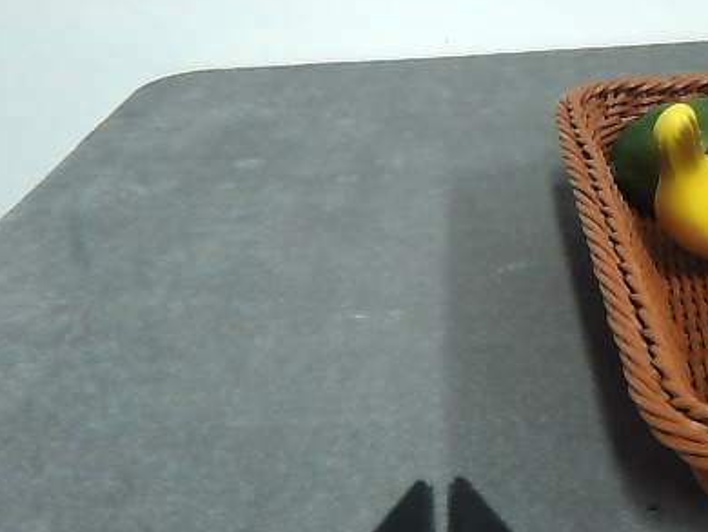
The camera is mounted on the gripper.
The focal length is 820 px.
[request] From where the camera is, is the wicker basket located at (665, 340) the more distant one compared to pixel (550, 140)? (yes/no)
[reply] no
